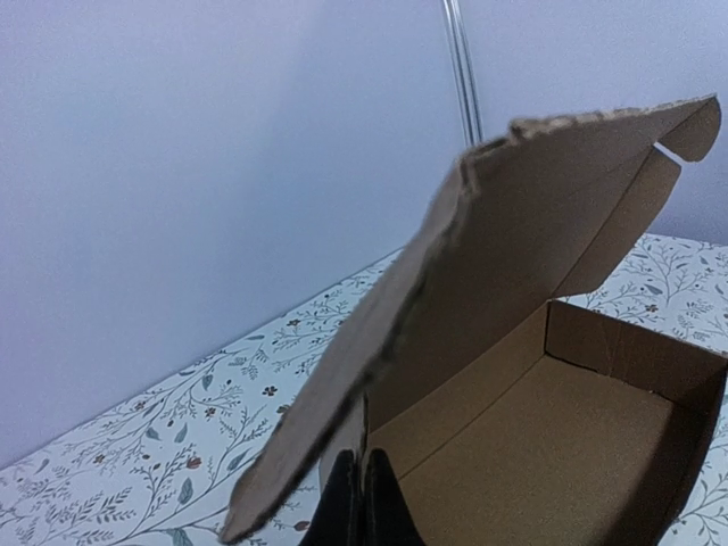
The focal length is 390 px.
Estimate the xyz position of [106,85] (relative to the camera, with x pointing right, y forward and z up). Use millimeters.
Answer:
(-294, 350, 210)

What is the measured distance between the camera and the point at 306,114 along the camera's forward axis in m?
0.539

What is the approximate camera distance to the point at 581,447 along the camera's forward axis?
0.803 ft

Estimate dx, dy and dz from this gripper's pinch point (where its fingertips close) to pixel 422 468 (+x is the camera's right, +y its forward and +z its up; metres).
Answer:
(0.048, 0.176, -0.102)

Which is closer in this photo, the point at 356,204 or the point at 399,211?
the point at 356,204

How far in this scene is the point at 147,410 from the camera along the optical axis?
39.4cm

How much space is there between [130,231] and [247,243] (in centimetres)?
16.2

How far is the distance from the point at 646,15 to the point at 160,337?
91.2cm

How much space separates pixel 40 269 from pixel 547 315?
0.542m

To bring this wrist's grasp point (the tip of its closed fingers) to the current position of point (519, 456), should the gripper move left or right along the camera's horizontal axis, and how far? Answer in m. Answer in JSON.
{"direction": "right", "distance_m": 0.121}

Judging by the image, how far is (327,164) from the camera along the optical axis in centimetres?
58.0

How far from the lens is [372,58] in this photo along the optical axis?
0.603 meters

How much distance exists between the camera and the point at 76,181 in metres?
0.350

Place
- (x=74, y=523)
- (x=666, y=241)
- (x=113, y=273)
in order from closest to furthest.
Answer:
(x=74, y=523) → (x=113, y=273) → (x=666, y=241)

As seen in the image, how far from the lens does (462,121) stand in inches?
31.32

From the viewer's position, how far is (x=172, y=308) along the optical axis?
45.4 centimetres

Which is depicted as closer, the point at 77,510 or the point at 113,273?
the point at 77,510

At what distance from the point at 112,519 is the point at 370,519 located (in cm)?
33.8

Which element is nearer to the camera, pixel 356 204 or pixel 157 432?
pixel 157 432

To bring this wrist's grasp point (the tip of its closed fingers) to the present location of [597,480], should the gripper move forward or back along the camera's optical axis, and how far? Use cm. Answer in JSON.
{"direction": "forward", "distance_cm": 12.1}

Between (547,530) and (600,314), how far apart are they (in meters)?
0.192

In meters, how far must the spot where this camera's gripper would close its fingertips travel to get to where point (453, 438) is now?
0.228

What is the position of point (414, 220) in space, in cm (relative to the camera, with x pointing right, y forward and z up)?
(10.4, 73.5, 9.0)

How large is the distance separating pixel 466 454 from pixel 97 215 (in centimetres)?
44.8

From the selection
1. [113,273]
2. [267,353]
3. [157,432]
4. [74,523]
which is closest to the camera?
[74,523]

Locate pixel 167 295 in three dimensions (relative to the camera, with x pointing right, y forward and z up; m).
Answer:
(-0.242, 0.448, -0.035)

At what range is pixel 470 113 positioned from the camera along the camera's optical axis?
787 millimetres
